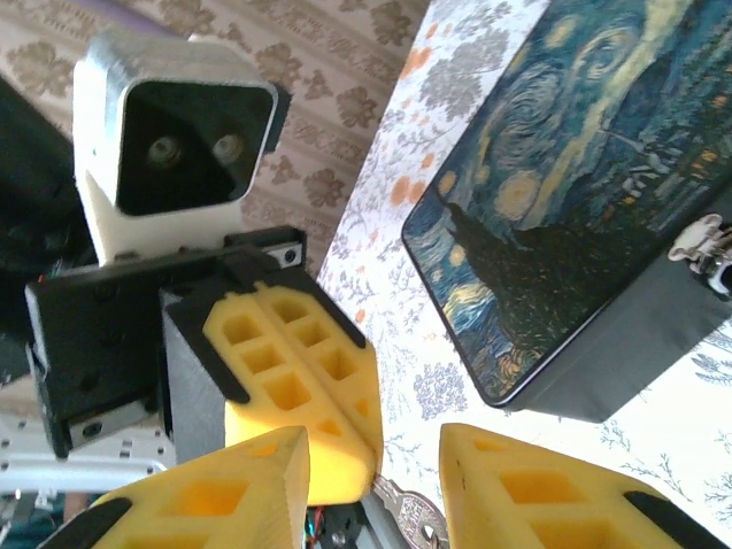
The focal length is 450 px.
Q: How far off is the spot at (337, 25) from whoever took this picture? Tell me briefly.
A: The spot at (337, 25) sits 68.6cm from the camera.
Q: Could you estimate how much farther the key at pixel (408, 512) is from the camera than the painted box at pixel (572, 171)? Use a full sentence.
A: The front-to-back separation from the painted box at pixel (572, 171) back to the key at pixel (408, 512) is 15.7cm.
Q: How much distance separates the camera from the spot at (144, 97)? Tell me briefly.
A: From the lens, the spot at (144, 97) is about 10.0cm away.
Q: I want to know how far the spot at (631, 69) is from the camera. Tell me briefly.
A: The spot at (631, 69) is at a depth of 21.2cm.
